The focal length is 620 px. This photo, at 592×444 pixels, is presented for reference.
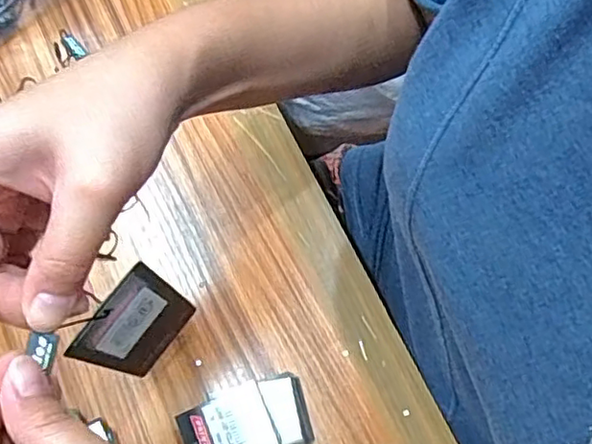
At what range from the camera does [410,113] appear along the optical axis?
269 mm

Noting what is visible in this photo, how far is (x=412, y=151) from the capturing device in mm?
265

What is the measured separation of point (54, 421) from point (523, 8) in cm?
20.6

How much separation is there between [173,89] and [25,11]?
309mm

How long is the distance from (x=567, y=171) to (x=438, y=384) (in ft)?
0.66

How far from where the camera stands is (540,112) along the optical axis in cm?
21.6

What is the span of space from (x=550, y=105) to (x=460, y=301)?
0.09 meters

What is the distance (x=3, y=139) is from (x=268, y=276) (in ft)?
0.73

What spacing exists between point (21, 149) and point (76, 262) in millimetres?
42

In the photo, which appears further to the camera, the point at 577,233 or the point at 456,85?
the point at 456,85

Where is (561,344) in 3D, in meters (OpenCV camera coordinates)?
(0.094, 0.043, 0.218)

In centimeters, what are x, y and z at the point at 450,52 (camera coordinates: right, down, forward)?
(6.2, -6.8, 24.5)

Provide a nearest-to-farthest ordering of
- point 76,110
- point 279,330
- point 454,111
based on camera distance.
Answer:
point 76,110
point 454,111
point 279,330

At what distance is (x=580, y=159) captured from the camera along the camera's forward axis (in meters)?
0.21

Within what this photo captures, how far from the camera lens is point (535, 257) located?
0.23 meters

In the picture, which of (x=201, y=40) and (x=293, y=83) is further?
(x=293, y=83)

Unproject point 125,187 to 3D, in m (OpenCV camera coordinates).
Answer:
(-0.059, -0.012, 0.213)

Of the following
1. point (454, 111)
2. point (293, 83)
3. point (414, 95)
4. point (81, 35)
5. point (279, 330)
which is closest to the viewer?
point (454, 111)

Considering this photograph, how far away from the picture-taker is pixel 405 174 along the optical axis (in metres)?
0.27

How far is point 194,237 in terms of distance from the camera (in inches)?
16.21

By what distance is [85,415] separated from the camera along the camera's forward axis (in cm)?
36.9

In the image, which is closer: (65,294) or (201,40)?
(65,294)

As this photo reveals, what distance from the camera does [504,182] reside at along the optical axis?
0.772ft
